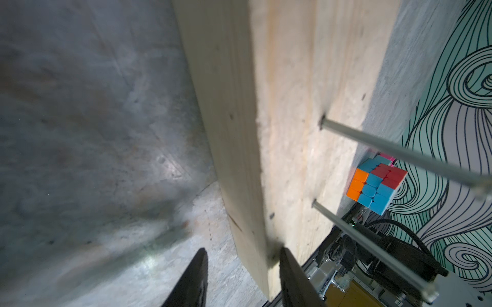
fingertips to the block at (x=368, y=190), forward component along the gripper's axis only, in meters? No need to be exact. 0.16m
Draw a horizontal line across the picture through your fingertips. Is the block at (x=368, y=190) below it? No
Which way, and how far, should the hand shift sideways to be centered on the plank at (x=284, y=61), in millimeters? Right 11mm
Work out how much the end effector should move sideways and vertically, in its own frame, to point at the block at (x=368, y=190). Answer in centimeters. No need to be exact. Right 20cm, down 8cm
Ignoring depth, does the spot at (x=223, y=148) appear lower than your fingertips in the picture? No
